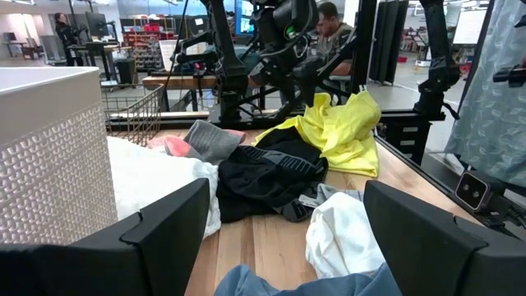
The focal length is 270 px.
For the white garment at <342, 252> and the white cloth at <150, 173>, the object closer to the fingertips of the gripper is the white garment.
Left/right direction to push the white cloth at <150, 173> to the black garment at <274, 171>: right.
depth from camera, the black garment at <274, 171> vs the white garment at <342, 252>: farther
